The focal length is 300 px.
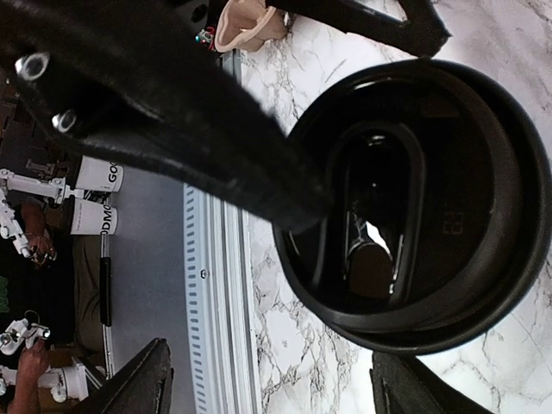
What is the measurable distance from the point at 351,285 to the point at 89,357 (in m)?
1.05

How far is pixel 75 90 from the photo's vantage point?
0.06m

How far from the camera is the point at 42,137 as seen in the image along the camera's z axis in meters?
2.49

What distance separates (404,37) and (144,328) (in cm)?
50.6

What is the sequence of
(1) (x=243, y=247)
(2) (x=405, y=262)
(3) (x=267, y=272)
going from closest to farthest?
(2) (x=405, y=262)
(3) (x=267, y=272)
(1) (x=243, y=247)

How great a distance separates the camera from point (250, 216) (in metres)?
0.29

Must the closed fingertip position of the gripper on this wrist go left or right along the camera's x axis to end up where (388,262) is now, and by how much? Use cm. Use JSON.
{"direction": "right", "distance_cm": 2.9}

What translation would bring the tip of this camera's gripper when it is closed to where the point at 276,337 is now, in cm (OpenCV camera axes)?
(0.5, 6.4, 14.8)

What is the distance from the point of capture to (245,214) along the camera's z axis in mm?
295

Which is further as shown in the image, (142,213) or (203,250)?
(142,213)

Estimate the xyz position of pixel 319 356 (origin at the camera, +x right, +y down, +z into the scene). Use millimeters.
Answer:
(39, 118, 209)

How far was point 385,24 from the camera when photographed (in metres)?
0.09

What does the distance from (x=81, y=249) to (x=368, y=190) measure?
0.98 m

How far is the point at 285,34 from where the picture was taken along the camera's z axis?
295 mm

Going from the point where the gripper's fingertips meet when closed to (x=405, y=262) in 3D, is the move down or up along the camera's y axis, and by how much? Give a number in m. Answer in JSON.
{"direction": "up", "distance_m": 0.039}

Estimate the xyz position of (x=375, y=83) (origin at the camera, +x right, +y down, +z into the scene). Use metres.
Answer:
(0.031, -0.035, 0.078)

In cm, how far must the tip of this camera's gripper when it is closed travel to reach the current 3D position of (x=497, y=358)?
14.1

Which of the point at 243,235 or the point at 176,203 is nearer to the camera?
the point at 243,235

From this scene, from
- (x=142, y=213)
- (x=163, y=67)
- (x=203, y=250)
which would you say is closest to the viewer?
(x=163, y=67)

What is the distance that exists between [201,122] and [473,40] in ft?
0.72

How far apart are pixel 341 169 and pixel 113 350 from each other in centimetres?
67.6

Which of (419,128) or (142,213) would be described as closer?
(419,128)

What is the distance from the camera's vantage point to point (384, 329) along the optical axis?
6.0 centimetres

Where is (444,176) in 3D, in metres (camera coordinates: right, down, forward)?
(0.041, -0.007, 0.062)

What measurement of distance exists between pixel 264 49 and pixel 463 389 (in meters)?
0.37

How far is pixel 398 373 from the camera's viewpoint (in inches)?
2.81

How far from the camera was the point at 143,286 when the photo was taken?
0.45 m
